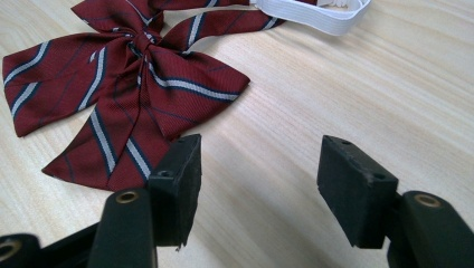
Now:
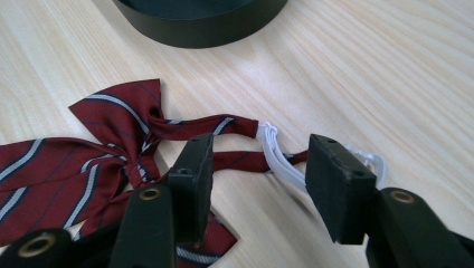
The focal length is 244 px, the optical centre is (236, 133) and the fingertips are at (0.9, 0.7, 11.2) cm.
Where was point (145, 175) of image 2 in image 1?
[152, 38]
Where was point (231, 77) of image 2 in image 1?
out of view
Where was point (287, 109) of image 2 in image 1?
out of view
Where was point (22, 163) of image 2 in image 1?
[32, 64]
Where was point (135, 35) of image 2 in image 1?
out of view
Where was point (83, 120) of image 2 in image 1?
[84, 16]
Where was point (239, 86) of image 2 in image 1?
out of view
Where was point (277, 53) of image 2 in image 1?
out of view
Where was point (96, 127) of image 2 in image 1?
[98, 20]
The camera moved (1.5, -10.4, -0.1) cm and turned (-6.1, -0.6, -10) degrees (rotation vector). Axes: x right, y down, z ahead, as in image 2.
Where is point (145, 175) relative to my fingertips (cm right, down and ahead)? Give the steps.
In image 1: (152, 38)
Lens distortion: small
With the camera's turn undone = (152, 38) rotated by (6.1, 0.6, 10) degrees = (171, -7)
Disparity in y = -7 - 175 = -182 px
Pixels from centre = -7 - 133 = -140 px
Depth = (focal length * move down - pixels from centre * move ahead) / disparity = (244 * (-10.4) - (-140) * (-0.1)) / (-182) = (-2537.6 - 14) / (-182) = -2551.6 / (-182) = 14.0 cm
Right of the camera = (x - centre x) * depth / focal length = (145 - 236) * 14.0 / 244 = -5.2 cm
Down from the camera = (y - centre y) * depth / focal length = (175 - 133) * 14.0 / 244 = 2.4 cm
From the fingertips = (right, down, depth) - fingertips = (-5.2, 2.4, 14.0) - (0.9, 0.7, 11.2) = (-6.1, 1.7, 2.8) cm
If I closed now, would that point be between the fingertips? no
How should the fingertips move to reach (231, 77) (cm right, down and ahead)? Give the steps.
In image 1: out of view, so can't triangulate
Estimated depth: about 17.2 cm
Right of the camera = (x - centre x) * depth / focal length = (231 - 236) * 17.2 / 244 = -0.4 cm
Down from the camera = (y - centre y) * depth / focal length = (77 - 133) * 17.2 / 244 = -3.9 cm
From the fingertips = (right, down, depth) - fingertips = (-0.4, -3.9, 17.2) - (0.9, 0.7, 11.2) = (-1.3, -4.6, 6.0) cm
If I closed now, would that point be between the fingertips? no
